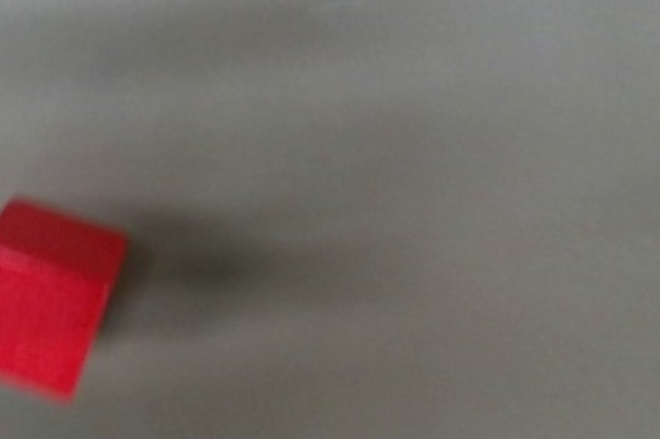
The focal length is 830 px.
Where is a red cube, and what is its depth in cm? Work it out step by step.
Pixel: (32, 297)
Edge pixels: (6, 381), (63, 212)
Size in the image = sqrt((63 - 6)**2 + (381 - 212)**2) = 178 px
Physical size ~ 6.6 cm
Distance from the camera = focal length * physical size / size in the image = 830 * 6.6 / 178 = 30.8 cm
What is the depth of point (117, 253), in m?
0.313
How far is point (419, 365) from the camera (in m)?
0.347
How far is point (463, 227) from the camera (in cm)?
32.7
